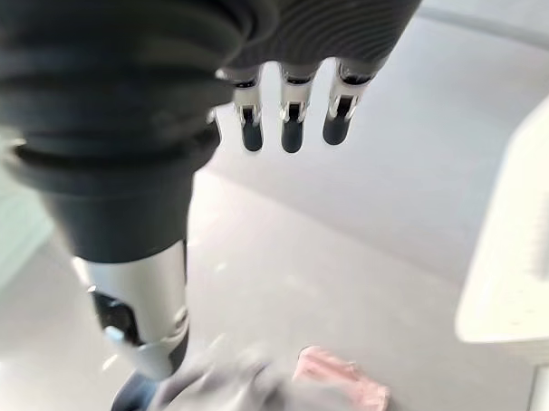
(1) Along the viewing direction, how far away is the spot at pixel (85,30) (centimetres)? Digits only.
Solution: 4.4
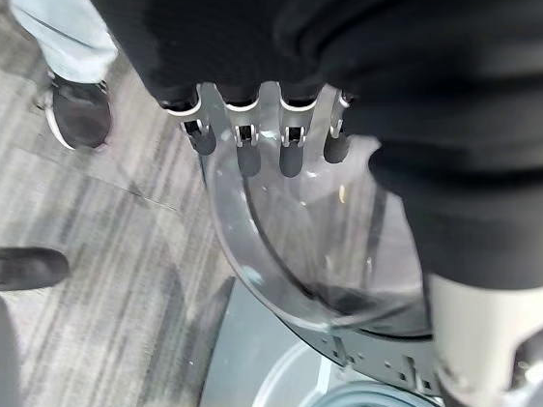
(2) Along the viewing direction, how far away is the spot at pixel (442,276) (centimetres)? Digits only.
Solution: 6.9
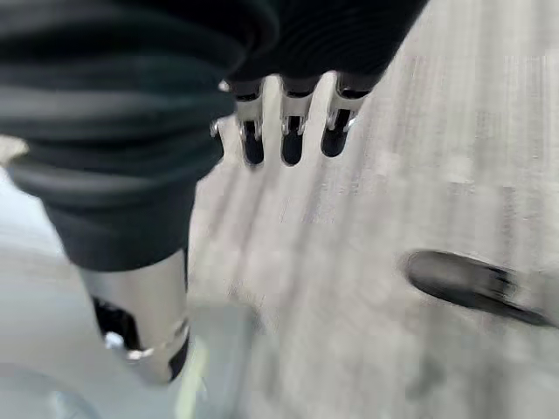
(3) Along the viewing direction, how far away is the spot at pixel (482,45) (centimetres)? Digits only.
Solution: 51.9
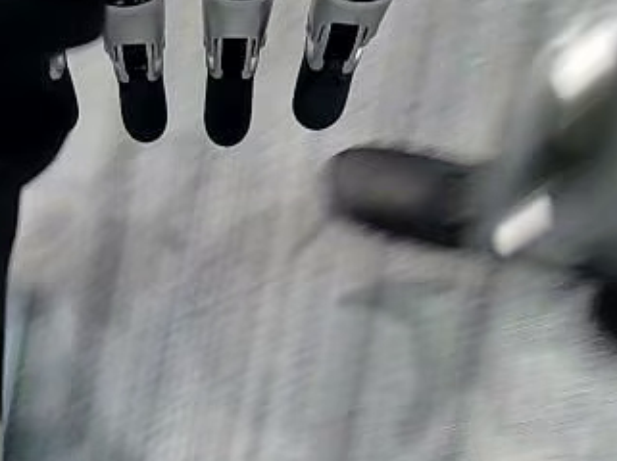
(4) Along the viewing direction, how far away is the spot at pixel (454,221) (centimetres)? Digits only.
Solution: 45.8
